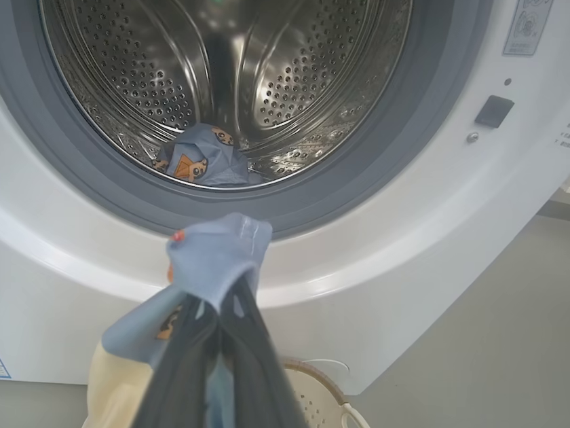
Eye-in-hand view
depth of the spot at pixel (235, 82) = 0.528 metres.
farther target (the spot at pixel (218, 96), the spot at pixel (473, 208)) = The spot at pixel (218, 96).
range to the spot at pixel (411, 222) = 0.339 metres.
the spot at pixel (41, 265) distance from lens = 0.263 metres.
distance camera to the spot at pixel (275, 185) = 0.357 metres.
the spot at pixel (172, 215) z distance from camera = 0.289 metres.
